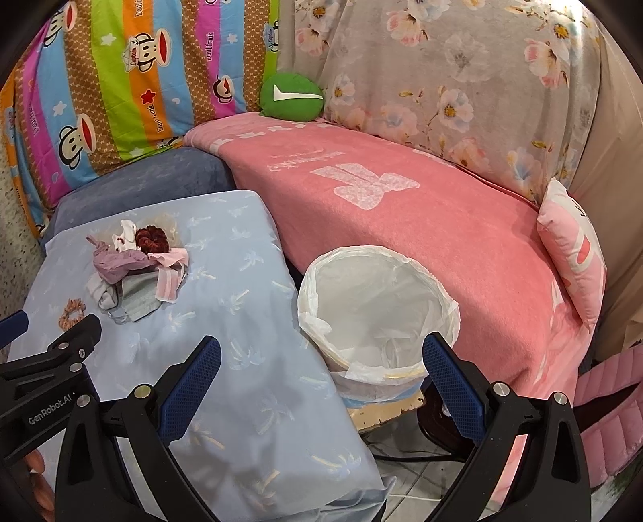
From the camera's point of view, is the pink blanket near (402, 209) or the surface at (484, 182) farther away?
surface at (484, 182)
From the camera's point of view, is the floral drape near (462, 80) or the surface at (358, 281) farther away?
floral drape near (462, 80)
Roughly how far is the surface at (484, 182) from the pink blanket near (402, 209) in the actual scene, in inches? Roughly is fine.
22
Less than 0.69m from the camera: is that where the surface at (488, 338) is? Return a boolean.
true
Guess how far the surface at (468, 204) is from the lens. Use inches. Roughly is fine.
24
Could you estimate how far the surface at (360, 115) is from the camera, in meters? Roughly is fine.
1.05
